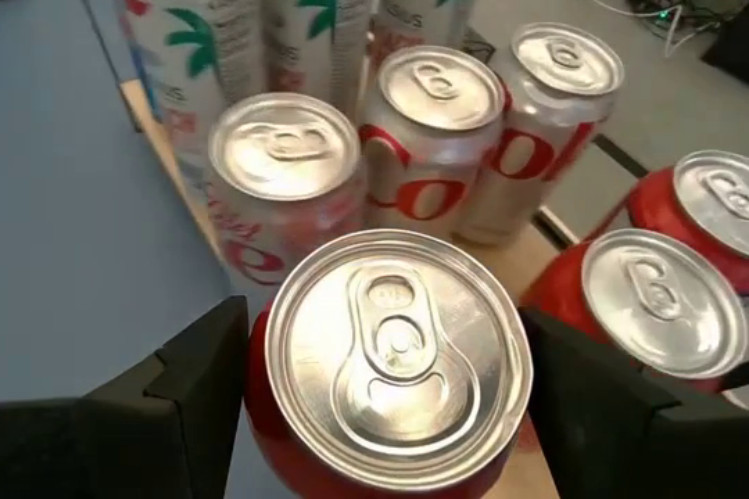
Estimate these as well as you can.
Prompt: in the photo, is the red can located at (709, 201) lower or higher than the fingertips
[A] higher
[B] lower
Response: A

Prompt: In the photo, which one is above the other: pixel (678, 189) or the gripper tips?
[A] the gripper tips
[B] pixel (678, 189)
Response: B

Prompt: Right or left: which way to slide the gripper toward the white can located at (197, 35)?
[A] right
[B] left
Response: B

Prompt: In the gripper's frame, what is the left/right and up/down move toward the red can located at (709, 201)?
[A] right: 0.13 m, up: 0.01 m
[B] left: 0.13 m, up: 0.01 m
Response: A

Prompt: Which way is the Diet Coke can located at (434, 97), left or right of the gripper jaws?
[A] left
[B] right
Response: B

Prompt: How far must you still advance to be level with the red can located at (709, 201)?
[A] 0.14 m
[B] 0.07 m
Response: B

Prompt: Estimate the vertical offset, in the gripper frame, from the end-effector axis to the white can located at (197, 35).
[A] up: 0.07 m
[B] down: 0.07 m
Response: A

